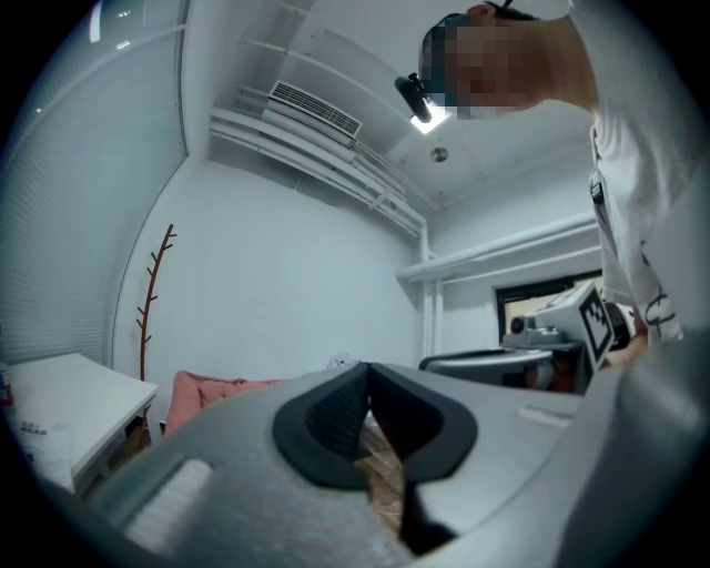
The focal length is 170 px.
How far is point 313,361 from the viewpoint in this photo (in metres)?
1.51

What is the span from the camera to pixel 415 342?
236.0cm

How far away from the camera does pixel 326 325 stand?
165.3cm

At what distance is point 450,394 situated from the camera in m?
0.06

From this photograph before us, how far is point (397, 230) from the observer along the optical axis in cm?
258.0

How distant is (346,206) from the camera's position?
2.05 m

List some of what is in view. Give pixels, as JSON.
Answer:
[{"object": "armchair", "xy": [216, 392]}]

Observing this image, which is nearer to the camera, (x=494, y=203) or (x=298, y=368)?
(x=298, y=368)

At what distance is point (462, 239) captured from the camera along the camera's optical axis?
1.98 metres

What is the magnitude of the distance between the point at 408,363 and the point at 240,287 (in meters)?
2.30

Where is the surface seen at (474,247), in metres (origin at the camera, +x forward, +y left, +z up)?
(1.477, -1.155, 0.364)

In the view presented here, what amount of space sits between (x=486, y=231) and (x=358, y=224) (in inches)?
64.32

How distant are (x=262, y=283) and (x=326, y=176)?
4.205ft

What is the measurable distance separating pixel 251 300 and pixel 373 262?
57.92 inches

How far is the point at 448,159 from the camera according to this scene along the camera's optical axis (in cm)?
169.9

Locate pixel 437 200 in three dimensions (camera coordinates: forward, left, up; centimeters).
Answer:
(232.0, -121.9, 131.1)

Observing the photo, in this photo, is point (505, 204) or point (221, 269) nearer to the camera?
point (221, 269)

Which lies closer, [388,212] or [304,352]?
[304,352]
